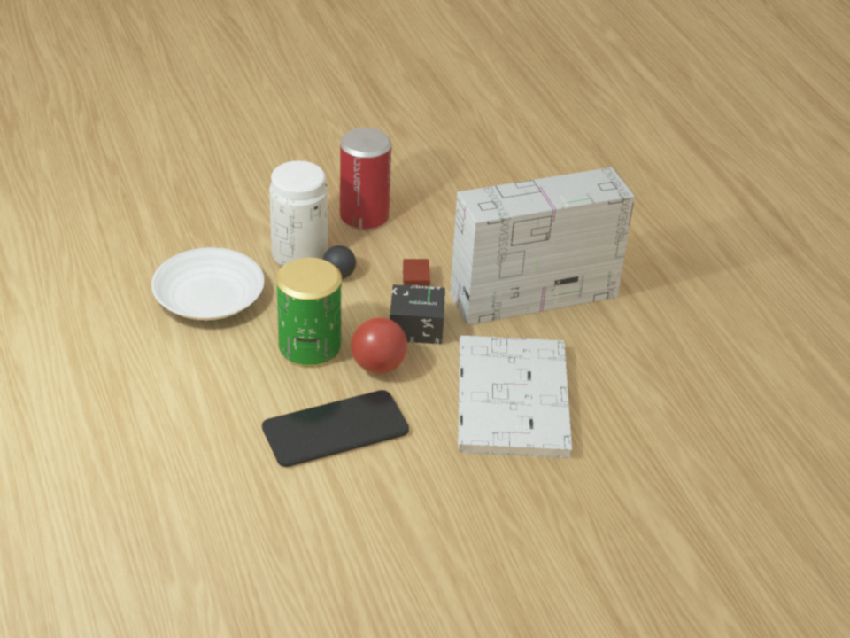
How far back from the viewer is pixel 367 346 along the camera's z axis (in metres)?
1.612

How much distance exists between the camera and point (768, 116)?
6.976 feet

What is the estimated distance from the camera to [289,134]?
6.668ft

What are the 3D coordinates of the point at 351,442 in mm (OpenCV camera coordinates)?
(-81, 136, 1556)

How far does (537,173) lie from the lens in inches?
78.14

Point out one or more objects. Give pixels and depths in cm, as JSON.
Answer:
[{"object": "ball", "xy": [341, 260], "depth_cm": 175.6}, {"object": "box", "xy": [539, 245], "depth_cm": 168.1}]

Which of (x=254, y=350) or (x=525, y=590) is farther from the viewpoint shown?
(x=254, y=350)

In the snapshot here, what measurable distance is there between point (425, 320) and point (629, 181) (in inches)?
18.10

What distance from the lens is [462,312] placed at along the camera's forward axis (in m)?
1.735

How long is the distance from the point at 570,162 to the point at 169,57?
650mm

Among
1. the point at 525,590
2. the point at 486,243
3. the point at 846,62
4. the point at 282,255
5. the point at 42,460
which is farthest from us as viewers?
the point at 846,62

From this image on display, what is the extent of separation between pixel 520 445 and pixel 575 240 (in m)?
0.281

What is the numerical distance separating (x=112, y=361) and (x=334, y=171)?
470 millimetres

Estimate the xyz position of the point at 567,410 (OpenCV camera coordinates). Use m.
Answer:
(0.162, 0.104, 1.602)

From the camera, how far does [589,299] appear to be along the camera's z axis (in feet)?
5.799

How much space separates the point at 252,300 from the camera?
170.4cm

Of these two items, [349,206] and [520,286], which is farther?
[349,206]

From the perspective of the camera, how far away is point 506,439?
61.51 inches
